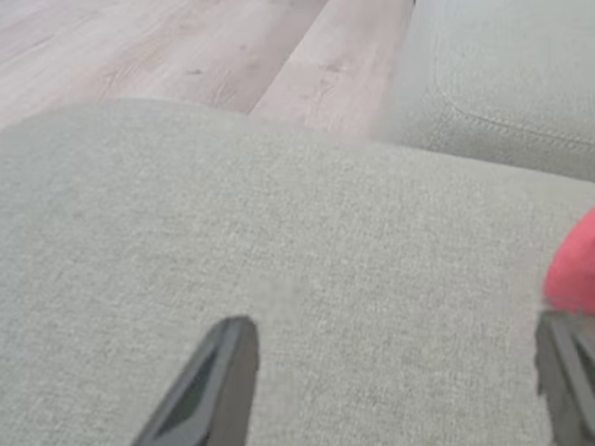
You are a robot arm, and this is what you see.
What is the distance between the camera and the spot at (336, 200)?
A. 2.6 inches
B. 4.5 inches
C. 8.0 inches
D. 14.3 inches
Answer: D. 14.3 inches
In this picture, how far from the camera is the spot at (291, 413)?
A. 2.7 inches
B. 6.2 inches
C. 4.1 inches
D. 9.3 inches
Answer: D. 9.3 inches
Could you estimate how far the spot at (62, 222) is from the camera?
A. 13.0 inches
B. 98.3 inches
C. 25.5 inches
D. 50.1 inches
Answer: A. 13.0 inches
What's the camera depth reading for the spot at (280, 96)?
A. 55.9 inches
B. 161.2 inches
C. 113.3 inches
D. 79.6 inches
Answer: A. 55.9 inches
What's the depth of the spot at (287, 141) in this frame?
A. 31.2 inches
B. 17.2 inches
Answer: B. 17.2 inches
